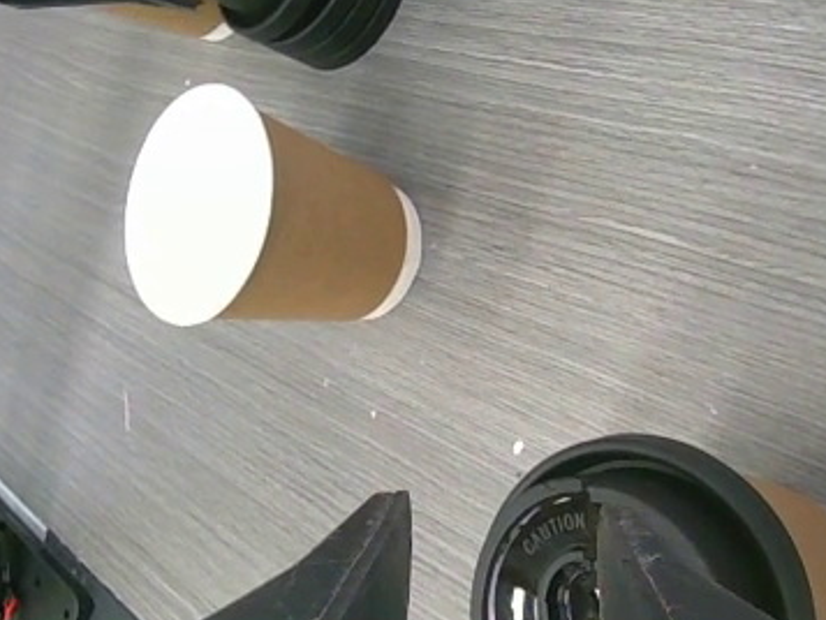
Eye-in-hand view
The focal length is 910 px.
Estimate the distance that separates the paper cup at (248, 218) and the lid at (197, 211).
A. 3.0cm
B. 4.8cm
A
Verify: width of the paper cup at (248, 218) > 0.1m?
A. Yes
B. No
B
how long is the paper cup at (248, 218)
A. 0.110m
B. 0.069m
A
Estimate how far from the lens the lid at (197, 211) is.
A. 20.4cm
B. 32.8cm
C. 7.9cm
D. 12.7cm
B
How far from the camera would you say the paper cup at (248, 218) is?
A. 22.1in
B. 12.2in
B
